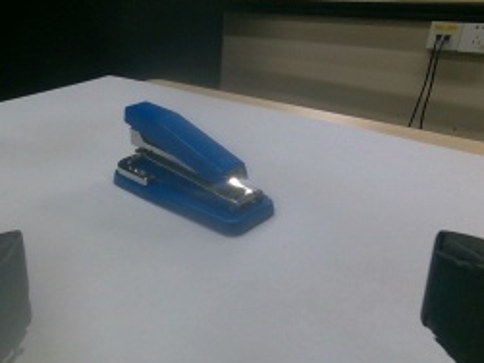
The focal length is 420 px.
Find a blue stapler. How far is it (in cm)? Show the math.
Location: (182, 172)
Edge pixels: (174, 211), (210, 138)
Size in the image = √((210 - 174)² + (211 - 138)²) = 81 px
Actual size ≈ 5.7 cm
Depth = focal length · actual size / size in the image = 420 · 5.7 / 81 = 29.6 cm
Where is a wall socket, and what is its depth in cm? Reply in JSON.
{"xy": [471, 37], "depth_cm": 120.4}
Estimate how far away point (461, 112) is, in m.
1.30
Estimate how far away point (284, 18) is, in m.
1.51
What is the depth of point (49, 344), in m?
0.20
